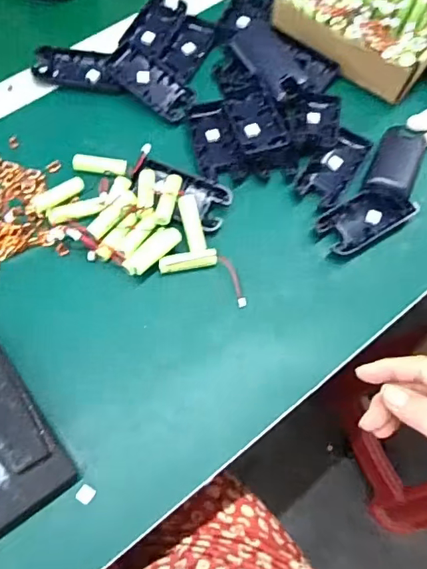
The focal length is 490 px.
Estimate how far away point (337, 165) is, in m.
0.469
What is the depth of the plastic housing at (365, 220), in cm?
45.6
